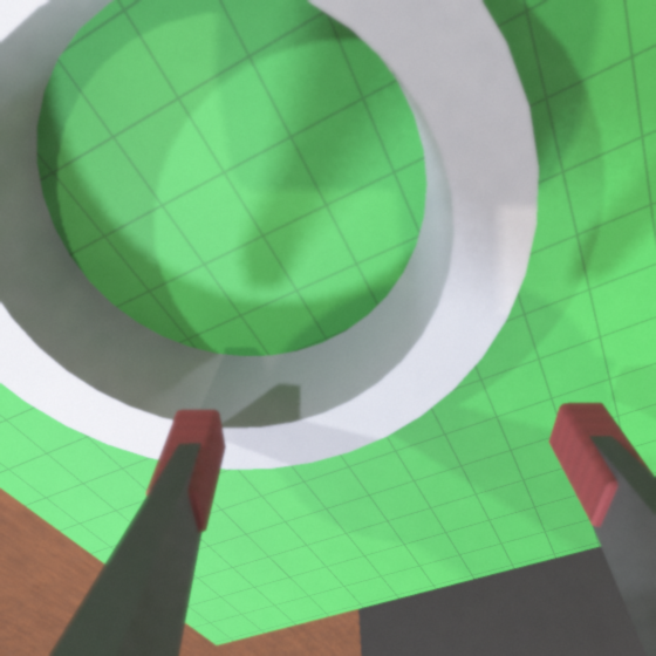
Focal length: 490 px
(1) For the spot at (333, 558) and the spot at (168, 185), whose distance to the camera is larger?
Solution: spot at (333, 558)
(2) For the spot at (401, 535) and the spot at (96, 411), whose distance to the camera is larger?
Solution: spot at (401, 535)
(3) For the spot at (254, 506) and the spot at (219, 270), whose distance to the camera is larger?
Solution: spot at (254, 506)
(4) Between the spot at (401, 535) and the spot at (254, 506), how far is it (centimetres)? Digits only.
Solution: 5.0
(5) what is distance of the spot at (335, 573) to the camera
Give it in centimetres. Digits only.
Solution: 17.5
